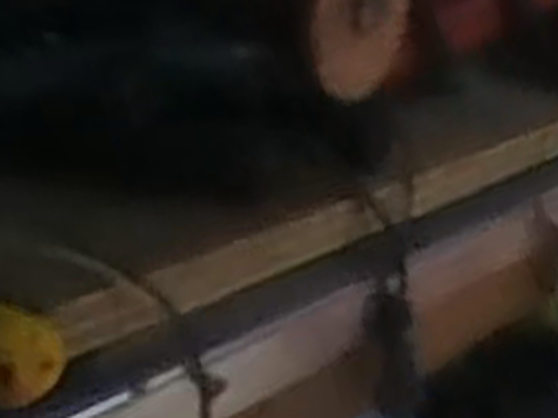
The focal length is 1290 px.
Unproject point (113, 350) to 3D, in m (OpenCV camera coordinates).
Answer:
(-0.049, 0.042, 0.395)

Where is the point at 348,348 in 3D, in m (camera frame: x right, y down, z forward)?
(0.026, 0.052, 0.478)

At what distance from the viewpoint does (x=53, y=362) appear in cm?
35.7

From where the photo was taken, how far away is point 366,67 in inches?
20.44

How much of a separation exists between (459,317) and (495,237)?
39 mm

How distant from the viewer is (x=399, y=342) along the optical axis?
20.39 inches

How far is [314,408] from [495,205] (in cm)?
15.9

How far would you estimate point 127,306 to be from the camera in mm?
396

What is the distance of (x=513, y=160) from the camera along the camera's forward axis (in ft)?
1.954

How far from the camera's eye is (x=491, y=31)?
0.594 m

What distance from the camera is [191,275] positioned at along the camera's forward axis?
1.403 feet

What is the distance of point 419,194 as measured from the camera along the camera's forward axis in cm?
53.2

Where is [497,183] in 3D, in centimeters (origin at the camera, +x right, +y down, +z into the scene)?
(9.9, -1.1, 58.2)

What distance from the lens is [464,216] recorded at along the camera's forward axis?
55.7 cm

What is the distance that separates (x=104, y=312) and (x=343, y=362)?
0.393 ft

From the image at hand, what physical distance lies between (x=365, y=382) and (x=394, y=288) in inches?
1.51

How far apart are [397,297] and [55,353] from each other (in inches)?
7.21
